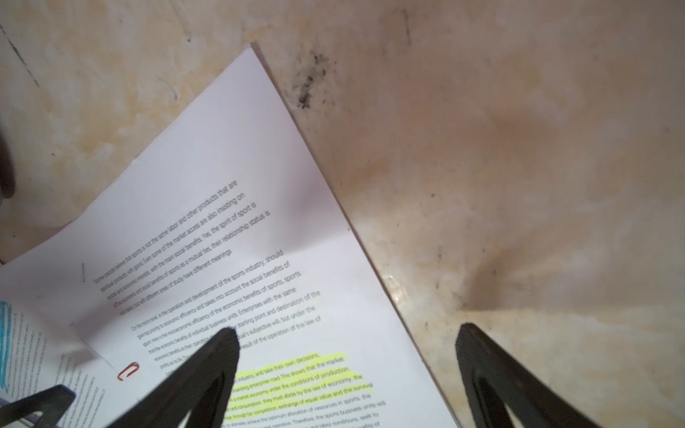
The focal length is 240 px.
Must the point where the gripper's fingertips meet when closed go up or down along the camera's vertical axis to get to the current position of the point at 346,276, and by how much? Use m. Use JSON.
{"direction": "up", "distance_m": 0.020}

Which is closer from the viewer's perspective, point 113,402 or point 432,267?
point 432,267

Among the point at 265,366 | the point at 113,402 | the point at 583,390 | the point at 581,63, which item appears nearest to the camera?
the point at 581,63

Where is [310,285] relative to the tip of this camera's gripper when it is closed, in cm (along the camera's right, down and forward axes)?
(-1.8, -1.4, 3.1)

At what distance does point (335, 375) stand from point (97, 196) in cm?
17.6

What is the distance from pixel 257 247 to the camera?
128 mm

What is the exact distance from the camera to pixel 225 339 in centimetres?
9.0

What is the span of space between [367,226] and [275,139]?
56 millimetres

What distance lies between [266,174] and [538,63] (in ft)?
0.369

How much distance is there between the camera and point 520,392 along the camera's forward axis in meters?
0.066

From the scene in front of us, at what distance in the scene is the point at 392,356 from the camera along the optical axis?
125mm

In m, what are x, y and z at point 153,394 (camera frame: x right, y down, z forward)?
(-0.052, 0.046, 0.065)

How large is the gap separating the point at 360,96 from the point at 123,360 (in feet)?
0.826

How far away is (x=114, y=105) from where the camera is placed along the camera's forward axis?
4.95 inches

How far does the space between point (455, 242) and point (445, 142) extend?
0.129 feet

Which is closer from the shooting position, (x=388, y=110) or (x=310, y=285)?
(x=388, y=110)

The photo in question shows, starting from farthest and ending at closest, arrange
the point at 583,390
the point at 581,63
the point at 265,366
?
the point at 265,366 → the point at 583,390 → the point at 581,63

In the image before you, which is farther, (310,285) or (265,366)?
(265,366)

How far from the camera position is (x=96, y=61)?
0.121 m

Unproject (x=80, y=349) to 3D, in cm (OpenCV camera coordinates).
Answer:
(-21.8, 10.7, 19.8)

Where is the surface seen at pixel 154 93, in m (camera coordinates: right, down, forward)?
(-0.094, -0.054, 0.118)

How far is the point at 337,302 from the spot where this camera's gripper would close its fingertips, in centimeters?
3.1

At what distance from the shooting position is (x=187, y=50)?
0.108m

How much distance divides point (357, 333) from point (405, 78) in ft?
0.376

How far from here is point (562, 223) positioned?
3.58 inches

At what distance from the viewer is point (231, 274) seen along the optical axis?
13.7 centimetres

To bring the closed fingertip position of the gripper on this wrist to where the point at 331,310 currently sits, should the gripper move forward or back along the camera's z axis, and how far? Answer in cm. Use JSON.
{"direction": "forward", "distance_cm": 3.2}
